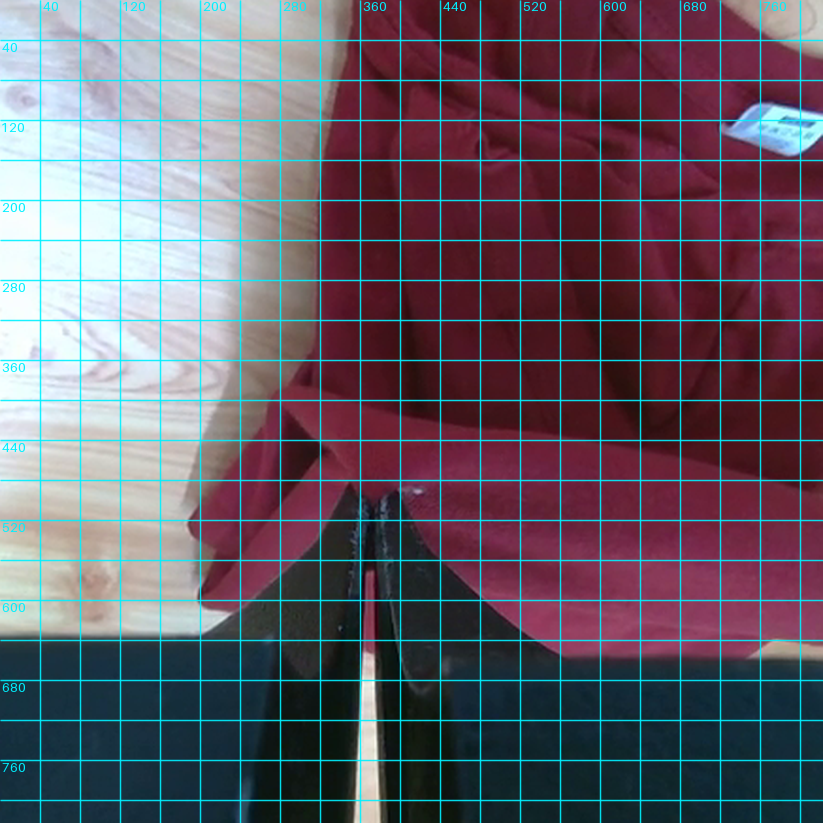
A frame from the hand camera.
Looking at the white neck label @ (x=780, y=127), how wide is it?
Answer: 16 millimetres
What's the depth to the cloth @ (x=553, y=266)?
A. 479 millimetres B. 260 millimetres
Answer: B. 260 millimetres
